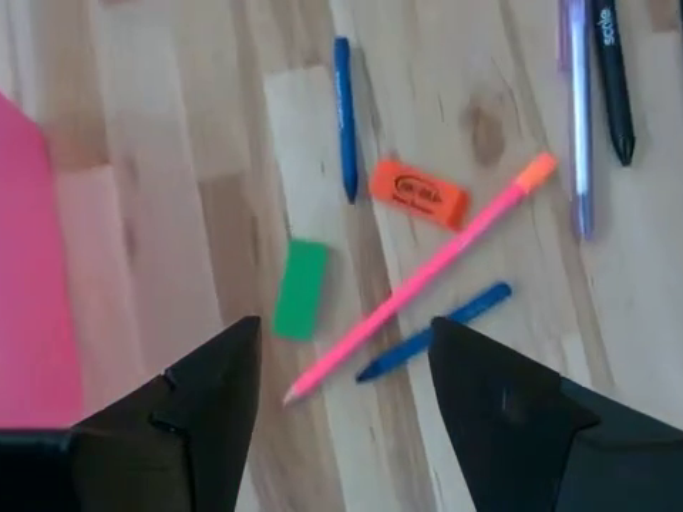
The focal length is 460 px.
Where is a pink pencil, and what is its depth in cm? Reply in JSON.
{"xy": [531, 178], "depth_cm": 22.8}
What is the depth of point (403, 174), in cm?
23.2
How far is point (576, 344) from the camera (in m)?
0.23
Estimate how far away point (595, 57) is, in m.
0.24
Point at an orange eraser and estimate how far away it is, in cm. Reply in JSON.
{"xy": [404, 187], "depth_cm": 23.2}
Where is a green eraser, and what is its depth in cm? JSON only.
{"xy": [306, 255], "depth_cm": 23.5}
